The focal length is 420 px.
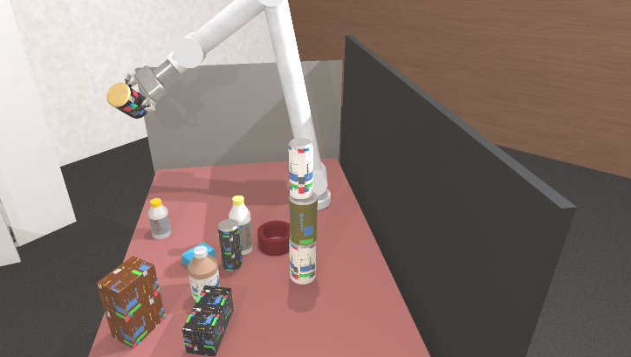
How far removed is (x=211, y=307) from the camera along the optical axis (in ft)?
2.982

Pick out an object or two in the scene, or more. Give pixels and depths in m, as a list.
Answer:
- bottle [243,223]: 1.127 m
- can [229,244]: 1.069 m

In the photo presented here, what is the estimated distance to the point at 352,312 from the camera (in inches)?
39.17

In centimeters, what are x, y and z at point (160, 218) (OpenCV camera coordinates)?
(-44.4, 11.4, 120.2)

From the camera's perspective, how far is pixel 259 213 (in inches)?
53.34

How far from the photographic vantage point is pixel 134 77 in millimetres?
1239

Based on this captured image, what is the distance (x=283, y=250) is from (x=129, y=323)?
16.95 inches

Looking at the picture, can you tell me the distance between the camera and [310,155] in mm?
918

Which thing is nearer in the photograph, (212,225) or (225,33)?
(225,33)

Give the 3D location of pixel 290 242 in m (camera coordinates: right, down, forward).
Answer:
(-0.062, 0.154, 1.032)

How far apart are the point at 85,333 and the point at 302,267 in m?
1.537

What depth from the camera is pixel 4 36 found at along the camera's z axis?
7.188 feet

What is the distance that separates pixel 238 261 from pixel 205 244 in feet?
0.391

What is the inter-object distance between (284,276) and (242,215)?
194mm

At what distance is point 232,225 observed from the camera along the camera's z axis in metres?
1.064

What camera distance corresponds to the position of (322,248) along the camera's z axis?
3.946 ft

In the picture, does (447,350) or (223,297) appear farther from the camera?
(223,297)
